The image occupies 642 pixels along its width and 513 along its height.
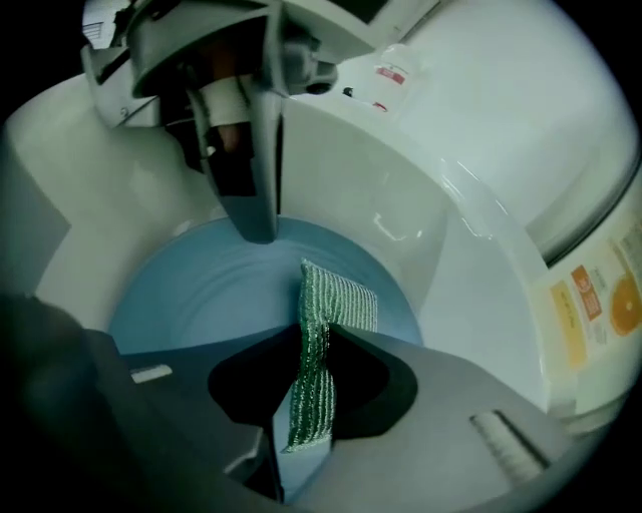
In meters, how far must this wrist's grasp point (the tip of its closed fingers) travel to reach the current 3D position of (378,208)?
0.145

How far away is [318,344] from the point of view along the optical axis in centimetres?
10.0

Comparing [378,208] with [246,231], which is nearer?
[246,231]

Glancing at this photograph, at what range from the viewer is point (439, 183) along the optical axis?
0.486 ft

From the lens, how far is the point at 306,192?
15.3cm

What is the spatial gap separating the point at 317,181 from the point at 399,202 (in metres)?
0.101

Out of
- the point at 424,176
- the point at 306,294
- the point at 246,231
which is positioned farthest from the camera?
the point at 424,176

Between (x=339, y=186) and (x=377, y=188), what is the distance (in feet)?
0.147

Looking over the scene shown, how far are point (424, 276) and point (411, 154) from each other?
0.148 metres

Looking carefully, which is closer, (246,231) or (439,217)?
(246,231)

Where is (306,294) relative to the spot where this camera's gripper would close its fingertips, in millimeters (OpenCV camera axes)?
(-5, -21, 12)

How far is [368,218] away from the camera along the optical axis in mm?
171

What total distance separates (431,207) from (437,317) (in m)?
0.129

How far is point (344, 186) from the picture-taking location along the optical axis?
0.515 feet

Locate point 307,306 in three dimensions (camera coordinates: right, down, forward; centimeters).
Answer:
(-1.0, 4.1, 11.4)

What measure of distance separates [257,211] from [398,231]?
6.62 inches

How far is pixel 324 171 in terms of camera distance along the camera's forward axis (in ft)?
0.488

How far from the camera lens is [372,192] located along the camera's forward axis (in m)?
0.162

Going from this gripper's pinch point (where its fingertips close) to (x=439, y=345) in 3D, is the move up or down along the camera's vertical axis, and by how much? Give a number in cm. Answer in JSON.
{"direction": "down", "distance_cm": 3.4}

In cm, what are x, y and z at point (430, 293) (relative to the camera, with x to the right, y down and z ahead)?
(11.9, 4.2, 14.0)

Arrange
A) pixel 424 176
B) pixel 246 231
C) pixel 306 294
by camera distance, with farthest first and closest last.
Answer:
pixel 424 176 → pixel 306 294 → pixel 246 231

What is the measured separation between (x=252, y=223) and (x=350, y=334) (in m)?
0.090

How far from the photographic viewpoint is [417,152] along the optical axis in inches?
6.08

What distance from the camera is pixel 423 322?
5.23 inches

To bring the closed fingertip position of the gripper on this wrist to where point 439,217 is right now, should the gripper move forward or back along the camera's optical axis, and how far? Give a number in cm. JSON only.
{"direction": "forward", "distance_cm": 5.1}

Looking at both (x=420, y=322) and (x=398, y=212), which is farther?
(x=398, y=212)

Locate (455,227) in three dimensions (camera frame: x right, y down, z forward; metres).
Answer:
(0.156, -0.030, 0.140)
